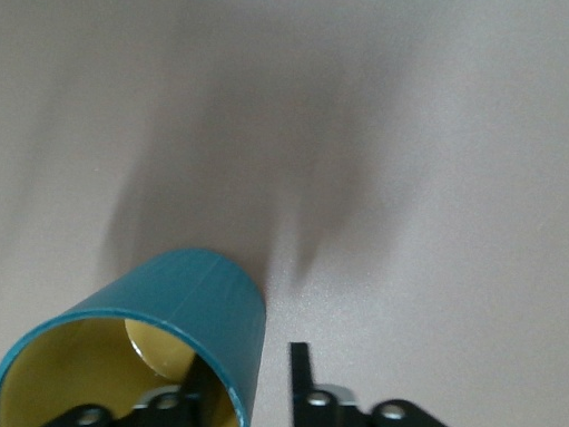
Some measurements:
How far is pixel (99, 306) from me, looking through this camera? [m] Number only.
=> 0.124
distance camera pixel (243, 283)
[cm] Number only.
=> 19.8
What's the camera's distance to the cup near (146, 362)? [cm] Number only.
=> 20.9
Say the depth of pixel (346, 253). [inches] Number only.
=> 8.4
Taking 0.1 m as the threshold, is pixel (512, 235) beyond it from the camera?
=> Yes.
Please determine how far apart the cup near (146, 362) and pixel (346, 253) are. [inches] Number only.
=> 4.4
